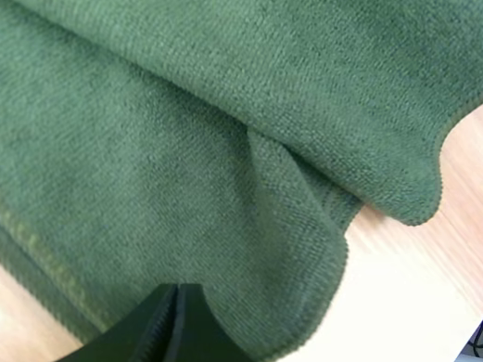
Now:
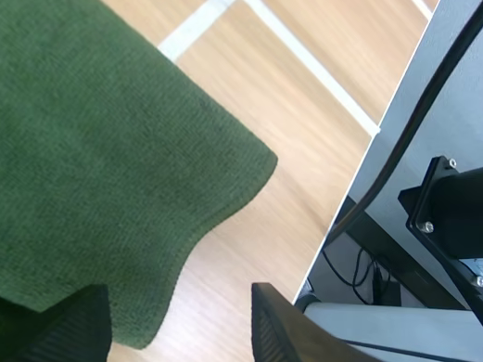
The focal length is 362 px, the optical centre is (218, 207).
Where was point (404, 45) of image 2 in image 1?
out of view
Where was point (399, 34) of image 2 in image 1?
out of view
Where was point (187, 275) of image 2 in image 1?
hidden
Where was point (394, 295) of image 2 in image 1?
out of view
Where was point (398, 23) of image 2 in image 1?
out of view
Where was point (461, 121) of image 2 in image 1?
out of view
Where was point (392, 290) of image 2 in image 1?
out of view
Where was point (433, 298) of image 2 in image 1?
out of view
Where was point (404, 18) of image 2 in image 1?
out of view
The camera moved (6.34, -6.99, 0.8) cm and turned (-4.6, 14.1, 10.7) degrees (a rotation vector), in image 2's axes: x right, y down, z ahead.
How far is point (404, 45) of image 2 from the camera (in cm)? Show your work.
Same point in image 1: out of view, so can't triangulate
Estimated depth ≈ 30.2 cm
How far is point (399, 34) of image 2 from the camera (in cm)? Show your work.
Same point in image 1: out of view, so can't triangulate
Estimated depth ≈ 30.1 cm
